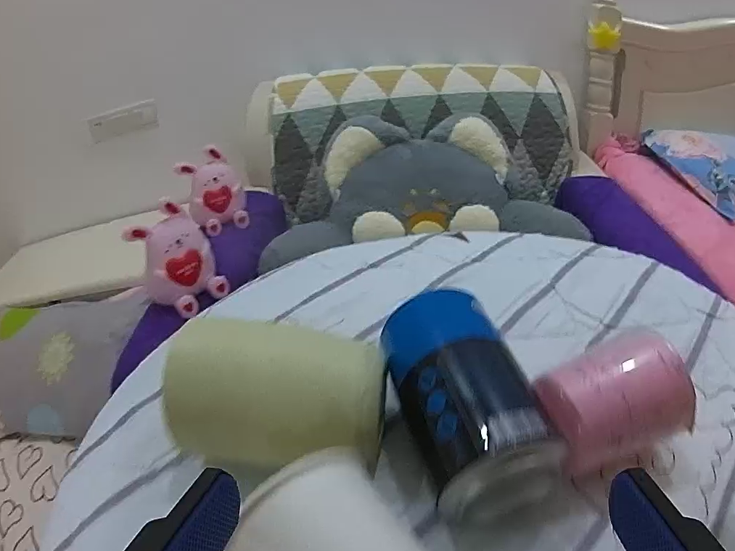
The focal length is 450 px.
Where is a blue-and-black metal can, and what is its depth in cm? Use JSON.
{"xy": [493, 453], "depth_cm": 16.9}
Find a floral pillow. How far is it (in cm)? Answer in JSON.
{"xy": [50, 364], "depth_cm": 71.8}
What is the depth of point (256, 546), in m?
0.136
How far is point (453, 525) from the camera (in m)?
0.202
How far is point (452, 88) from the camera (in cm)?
86.1
